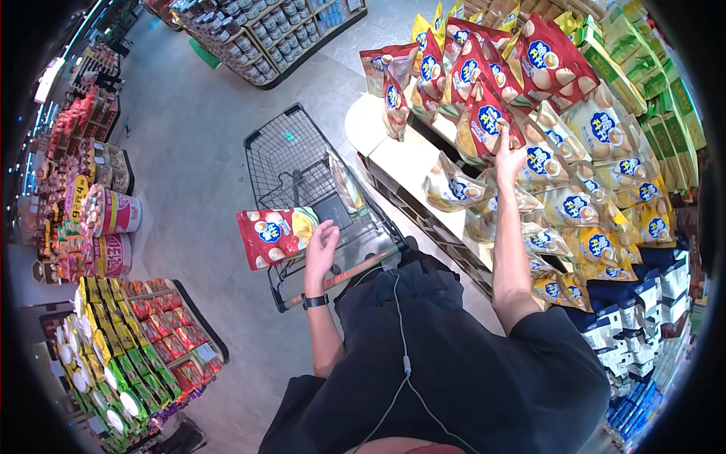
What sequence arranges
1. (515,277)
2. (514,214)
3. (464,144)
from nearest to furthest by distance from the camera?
(515,277), (514,214), (464,144)

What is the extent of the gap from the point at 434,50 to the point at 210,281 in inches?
88.90

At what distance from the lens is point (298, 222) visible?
83.2cm

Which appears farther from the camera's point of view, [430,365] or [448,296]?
[448,296]

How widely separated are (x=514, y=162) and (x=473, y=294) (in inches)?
50.39

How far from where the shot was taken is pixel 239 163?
68.87 inches

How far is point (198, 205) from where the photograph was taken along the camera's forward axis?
6.124 feet

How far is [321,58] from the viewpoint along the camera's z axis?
1.737 metres

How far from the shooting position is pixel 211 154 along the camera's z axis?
1.840m

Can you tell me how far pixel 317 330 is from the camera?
44.8 cm

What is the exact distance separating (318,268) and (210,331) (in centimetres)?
212.6

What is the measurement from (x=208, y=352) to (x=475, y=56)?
101.74 inches

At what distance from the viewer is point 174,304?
1579 millimetres

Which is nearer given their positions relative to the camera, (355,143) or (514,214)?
(514,214)

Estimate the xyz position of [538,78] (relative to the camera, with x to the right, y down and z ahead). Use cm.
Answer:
(43.8, -35.3, 36.7)

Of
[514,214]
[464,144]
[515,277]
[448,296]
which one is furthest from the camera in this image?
[464,144]

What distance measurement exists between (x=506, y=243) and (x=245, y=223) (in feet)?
2.478

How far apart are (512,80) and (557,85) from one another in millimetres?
125

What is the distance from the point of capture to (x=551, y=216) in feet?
1.823

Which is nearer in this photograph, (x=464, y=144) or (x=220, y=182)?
(x=464, y=144)

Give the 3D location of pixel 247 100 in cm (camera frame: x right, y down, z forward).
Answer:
(-109.1, -114.0, 180.6)

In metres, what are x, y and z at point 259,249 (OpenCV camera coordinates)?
(-0.334, 0.093, 0.698)

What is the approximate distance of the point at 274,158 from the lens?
117.5 cm
